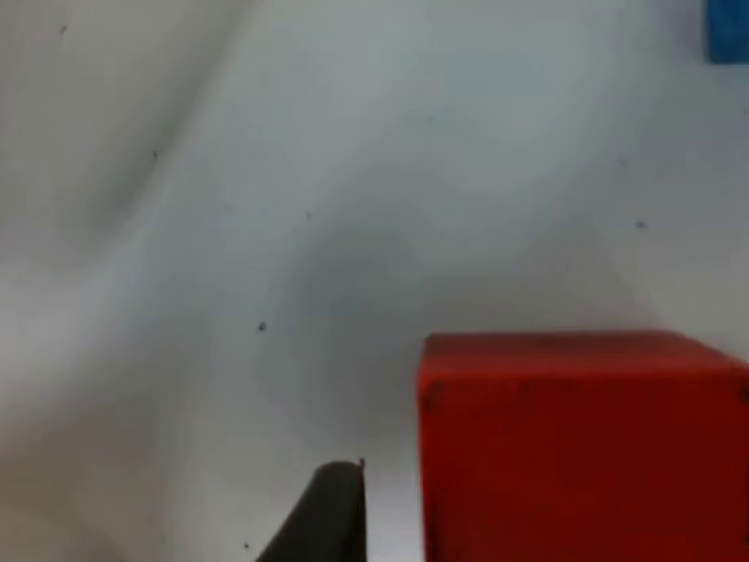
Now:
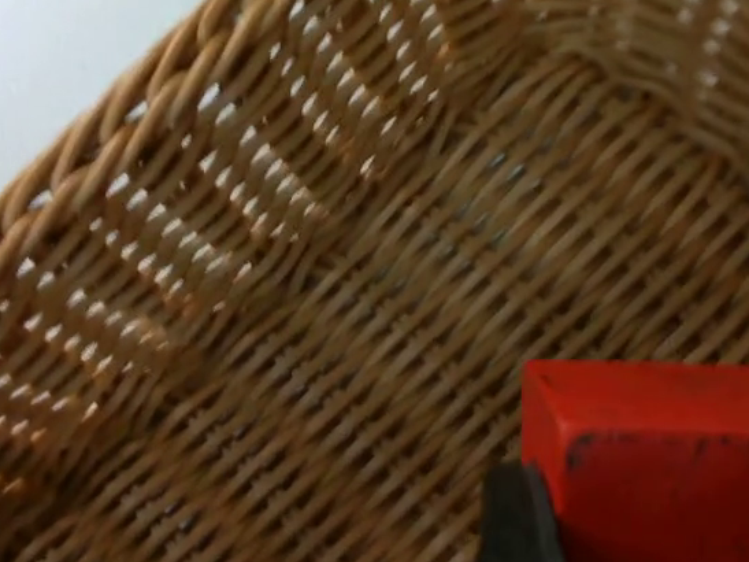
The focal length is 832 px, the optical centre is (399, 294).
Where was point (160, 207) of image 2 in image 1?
out of view
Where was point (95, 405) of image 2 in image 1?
out of view
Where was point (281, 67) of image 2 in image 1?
out of view
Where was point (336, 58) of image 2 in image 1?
out of view
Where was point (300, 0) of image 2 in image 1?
out of view
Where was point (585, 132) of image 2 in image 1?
out of view
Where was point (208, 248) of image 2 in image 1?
out of view
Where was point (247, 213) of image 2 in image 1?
out of view
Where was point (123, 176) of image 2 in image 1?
out of view
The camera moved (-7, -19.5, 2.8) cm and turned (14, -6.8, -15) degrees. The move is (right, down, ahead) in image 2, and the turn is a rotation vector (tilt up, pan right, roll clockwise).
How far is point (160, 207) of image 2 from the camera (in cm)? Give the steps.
Match in image 1: out of view, so can't triangulate
Estimated depth ≈ 17.2 cm
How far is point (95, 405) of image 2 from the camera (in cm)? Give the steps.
Match in image 1: out of view, so can't triangulate
Estimated depth ≈ 19.3 cm
